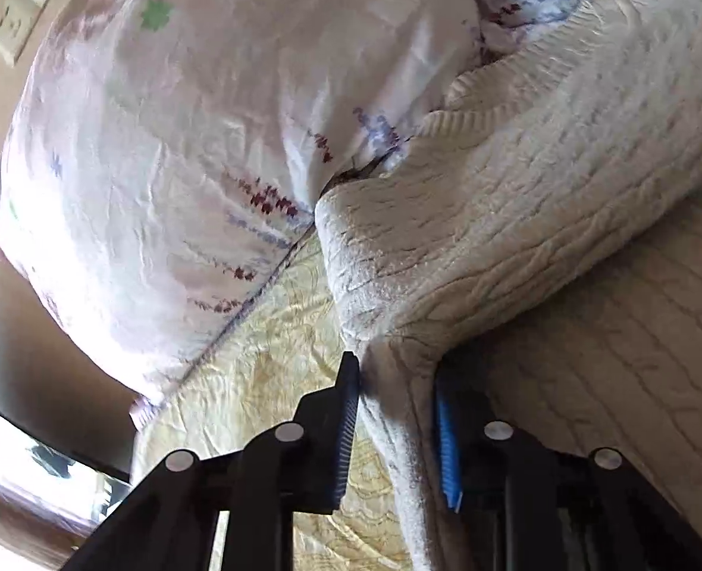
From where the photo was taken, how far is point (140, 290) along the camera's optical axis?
0.253 m

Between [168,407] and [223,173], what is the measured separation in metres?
0.282

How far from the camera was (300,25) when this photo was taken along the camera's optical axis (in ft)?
0.595

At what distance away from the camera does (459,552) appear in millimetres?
72

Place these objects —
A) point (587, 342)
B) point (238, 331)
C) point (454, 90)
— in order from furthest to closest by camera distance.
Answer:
point (238, 331)
point (454, 90)
point (587, 342)

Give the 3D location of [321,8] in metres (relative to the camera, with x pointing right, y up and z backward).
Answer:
(-0.024, 0.170, -0.178)

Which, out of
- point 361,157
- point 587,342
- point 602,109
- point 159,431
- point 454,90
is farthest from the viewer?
point 159,431

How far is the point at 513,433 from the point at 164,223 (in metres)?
0.239

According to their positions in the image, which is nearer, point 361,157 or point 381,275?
point 381,275

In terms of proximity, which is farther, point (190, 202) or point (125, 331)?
point (125, 331)

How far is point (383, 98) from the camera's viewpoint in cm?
22.3

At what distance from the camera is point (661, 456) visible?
0.057m

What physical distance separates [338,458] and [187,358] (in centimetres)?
28.4

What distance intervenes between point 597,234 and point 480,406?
0.202 ft

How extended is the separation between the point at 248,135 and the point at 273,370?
0.479 ft

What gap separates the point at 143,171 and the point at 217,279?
0.100 metres

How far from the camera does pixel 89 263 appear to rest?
23.7cm

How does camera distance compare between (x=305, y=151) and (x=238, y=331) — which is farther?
(x=238, y=331)

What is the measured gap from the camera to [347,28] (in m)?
0.188

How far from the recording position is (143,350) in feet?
0.963

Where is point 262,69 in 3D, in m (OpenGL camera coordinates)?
(-0.057, 0.129, -0.189)

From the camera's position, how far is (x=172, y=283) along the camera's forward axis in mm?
254

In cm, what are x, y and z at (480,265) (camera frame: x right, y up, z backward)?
(3.8, 0.6, -10.2)
